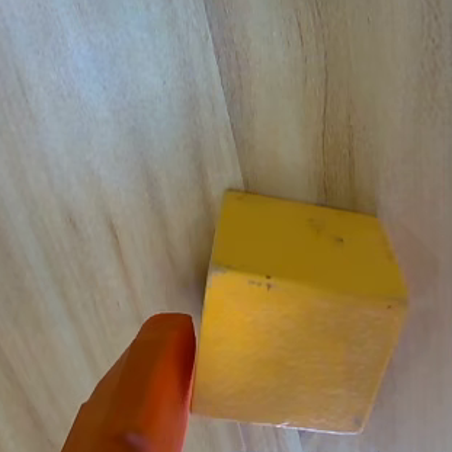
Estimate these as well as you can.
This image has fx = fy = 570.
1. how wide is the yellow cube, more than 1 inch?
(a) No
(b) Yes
b
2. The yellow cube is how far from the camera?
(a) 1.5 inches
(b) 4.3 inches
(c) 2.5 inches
b
